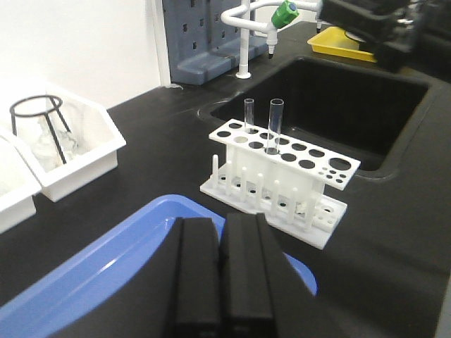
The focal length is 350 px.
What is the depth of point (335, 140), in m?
1.138
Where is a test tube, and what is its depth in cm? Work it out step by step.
Pixel: (276, 108)
Edges: (271, 154), (277, 98)
Apparent size = √((277 - 271)² + (154 - 98)²) = 56 px
True size ≈ 8.4 cm
Depth = focal length × true size / apparent size = 350 × 8.4 / 56 = 52.5 cm
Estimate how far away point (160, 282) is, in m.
0.082
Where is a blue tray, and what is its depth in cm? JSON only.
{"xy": [94, 274], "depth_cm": 44.6}
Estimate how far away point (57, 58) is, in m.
0.714
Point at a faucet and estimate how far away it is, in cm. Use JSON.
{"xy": [285, 13], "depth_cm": 71.0}
